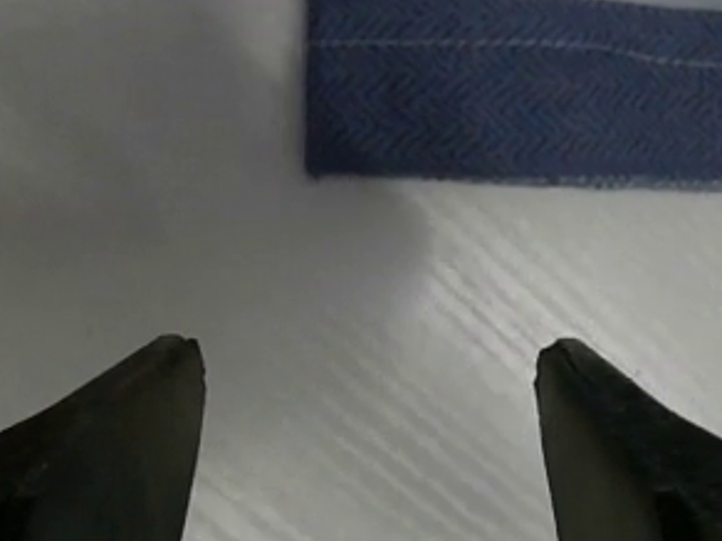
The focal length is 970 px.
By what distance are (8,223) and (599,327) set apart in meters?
0.112

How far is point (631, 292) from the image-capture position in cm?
19.2

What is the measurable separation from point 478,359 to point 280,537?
0.052m

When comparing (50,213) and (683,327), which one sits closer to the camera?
(50,213)

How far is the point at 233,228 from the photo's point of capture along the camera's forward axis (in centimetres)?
17.3

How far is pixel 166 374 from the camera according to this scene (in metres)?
0.131

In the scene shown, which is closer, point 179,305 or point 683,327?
point 179,305

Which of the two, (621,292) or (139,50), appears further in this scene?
(621,292)

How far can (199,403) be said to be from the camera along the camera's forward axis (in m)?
0.153

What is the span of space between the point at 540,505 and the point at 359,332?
0.055 metres

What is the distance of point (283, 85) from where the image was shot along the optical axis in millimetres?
168

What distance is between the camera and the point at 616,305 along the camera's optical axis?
0.630 feet

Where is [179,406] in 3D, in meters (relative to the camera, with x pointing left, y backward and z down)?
(0.026, -0.139, 0.019)

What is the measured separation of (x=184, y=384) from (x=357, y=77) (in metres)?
0.061

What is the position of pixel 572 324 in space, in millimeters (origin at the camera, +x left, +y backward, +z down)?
(-42, -191, 11)

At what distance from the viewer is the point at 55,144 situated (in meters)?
0.164

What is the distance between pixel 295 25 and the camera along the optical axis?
0.166 m

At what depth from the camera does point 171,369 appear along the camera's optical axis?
0.134 m

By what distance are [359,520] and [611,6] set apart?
10.9 cm

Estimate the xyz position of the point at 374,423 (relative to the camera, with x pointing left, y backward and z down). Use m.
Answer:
(-0.003, -0.188, 0.030)

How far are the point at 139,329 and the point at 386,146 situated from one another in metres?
0.055
